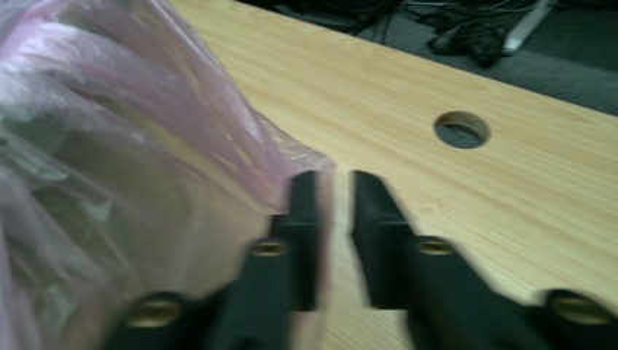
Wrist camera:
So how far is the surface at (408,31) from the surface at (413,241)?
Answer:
66.2 inches
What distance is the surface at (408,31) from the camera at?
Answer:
60.1 inches
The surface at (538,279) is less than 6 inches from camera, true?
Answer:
nope
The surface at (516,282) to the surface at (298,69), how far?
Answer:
11.9 inches
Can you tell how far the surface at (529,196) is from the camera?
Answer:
9.7 inches
